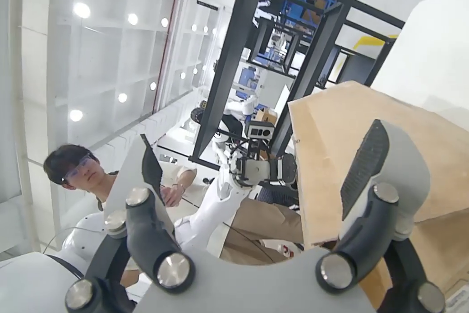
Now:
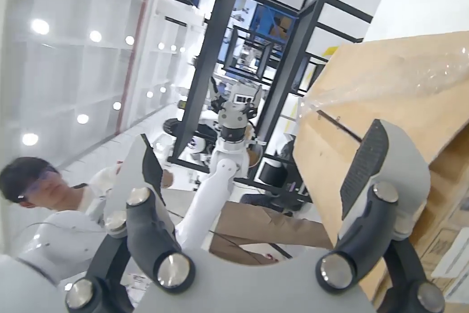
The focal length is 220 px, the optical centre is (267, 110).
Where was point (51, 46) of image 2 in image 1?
[93, 29]
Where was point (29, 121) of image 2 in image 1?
[74, 99]
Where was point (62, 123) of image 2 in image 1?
[104, 101]
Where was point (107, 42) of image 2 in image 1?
[143, 24]
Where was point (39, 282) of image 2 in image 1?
[70, 280]
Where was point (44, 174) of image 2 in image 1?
[83, 161]
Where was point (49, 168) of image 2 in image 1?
[88, 155]
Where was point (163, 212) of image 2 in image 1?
on the gripper
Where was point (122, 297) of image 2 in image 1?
on the gripper
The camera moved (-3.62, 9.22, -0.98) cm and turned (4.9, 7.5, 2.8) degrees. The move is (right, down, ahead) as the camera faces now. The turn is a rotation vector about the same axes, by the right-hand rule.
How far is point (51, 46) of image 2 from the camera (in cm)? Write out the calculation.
In image 1: (93, 29)
Lens distortion: too large to triangulate
Estimated depth ≈ 335.3 cm
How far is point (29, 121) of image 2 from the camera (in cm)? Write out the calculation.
In image 1: (74, 99)
Lens distortion: too large to triangulate
Estimated depth ≈ 329.8 cm
